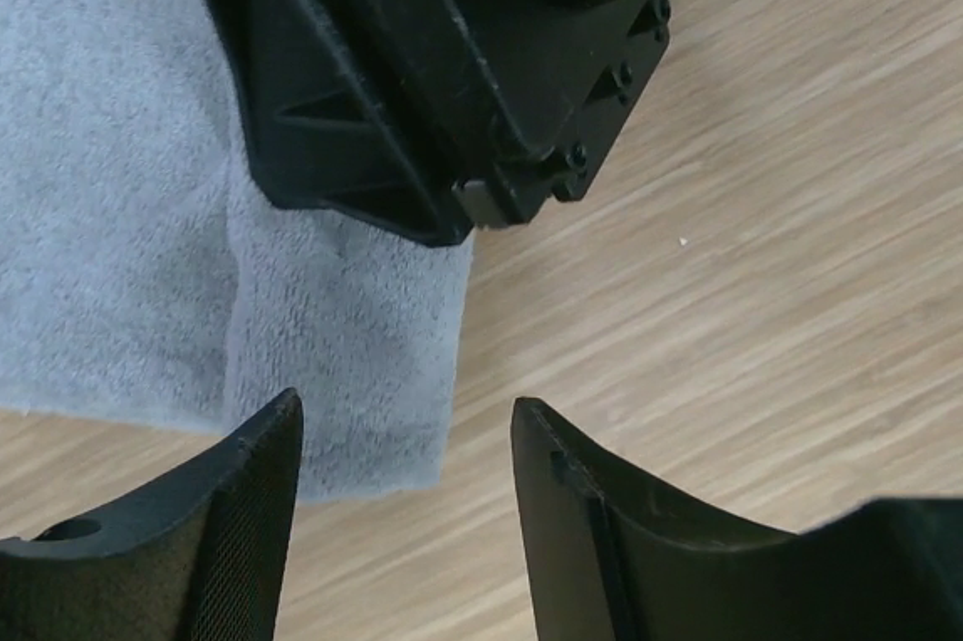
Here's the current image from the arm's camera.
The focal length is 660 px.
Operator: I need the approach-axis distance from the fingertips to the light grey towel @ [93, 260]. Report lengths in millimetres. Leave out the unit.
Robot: 49
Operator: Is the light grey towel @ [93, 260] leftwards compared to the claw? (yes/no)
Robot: Yes
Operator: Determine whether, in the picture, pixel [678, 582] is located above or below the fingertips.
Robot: Below
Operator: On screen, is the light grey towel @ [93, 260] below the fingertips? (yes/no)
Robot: No
